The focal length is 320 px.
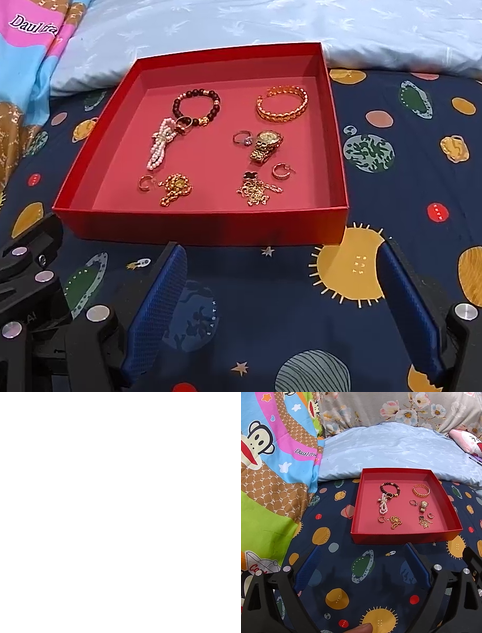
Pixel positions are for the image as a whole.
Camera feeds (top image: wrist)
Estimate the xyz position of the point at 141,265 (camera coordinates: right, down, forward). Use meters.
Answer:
(-0.082, 0.058, 0.255)

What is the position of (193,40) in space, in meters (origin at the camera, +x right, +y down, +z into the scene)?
(-0.072, -0.217, 0.422)

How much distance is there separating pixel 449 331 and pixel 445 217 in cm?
21.4

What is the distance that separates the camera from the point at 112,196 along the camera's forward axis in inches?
12.30

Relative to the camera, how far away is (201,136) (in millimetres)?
345

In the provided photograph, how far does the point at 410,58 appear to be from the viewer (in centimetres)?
35.4

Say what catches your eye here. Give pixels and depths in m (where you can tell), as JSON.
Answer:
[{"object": "gold watch", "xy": [266, 147], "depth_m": 0.302}, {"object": "shallow red tray", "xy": [201, 222], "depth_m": 0.232}, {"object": "pearl strand", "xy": [161, 144]}, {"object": "dark bead bracelet", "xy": [196, 106]}, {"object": "gold bangle", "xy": [282, 104]}]

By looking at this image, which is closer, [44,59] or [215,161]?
[215,161]

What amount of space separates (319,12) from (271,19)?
3.05 inches

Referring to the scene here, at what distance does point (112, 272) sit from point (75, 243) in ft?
0.20

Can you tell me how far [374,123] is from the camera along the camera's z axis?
31.9cm

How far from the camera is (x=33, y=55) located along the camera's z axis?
425 millimetres

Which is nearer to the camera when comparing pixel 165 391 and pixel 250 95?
pixel 165 391

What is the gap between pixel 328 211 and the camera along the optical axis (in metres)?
0.21

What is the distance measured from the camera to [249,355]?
20.6cm

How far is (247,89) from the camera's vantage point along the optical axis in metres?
0.39

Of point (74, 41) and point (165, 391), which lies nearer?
point (165, 391)

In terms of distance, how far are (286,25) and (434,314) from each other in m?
0.44
